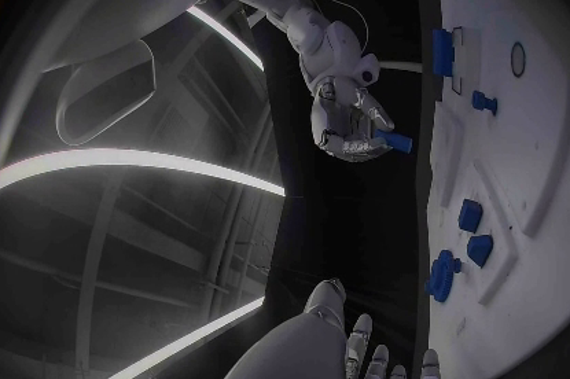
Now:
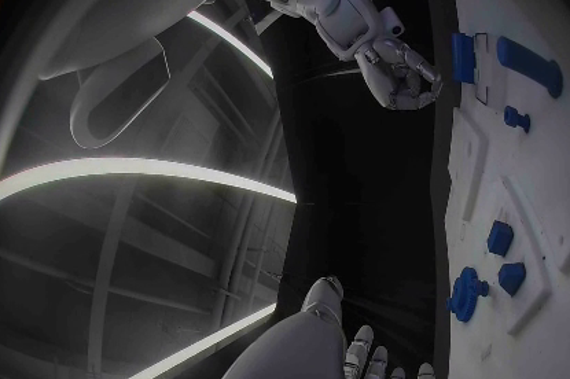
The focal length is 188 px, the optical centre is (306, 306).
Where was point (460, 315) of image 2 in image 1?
[438, 295]
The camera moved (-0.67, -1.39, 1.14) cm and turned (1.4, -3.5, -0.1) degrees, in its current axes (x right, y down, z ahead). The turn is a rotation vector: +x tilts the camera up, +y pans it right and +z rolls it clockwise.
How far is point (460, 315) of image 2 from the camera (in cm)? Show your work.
Match in image 1: (438, 295)
Lens distortion: too large to triangulate
Estimated depth ≈ 16.5 cm
